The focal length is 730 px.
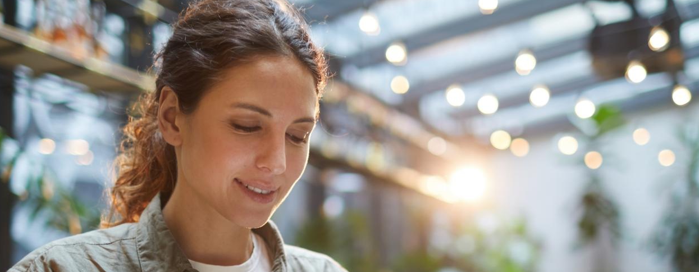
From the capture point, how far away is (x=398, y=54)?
5557 millimetres

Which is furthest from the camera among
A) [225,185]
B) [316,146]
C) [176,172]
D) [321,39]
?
[321,39]

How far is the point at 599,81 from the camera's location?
29.0 ft

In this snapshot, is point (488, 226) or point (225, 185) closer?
point (225, 185)

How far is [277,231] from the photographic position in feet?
4.42

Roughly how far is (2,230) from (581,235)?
23.6ft

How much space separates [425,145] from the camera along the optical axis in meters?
8.53

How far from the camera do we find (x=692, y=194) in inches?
330

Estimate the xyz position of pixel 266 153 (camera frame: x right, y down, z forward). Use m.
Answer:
(-0.13, 0.03, 1.12)

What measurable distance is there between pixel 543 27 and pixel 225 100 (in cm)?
715

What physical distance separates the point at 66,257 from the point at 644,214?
9.09 m

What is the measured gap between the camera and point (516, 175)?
10578 mm

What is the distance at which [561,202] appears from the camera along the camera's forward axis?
33.0ft

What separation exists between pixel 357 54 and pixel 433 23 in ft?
3.13

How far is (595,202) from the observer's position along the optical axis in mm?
9224

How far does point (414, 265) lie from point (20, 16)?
20.1 feet

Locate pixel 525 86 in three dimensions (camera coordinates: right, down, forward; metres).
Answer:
(2.27, -0.63, 9.36)

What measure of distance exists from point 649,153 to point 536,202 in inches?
69.2

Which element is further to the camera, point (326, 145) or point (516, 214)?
point (516, 214)

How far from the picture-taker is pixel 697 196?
8.32 meters

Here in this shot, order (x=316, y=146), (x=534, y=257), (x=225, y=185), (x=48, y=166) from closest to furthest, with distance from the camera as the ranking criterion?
(x=225, y=185), (x=48, y=166), (x=316, y=146), (x=534, y=257)

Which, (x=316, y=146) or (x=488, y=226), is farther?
(x=488, y=226)

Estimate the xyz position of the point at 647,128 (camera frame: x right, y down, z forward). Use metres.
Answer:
(3.78, -0.09, 9.17)
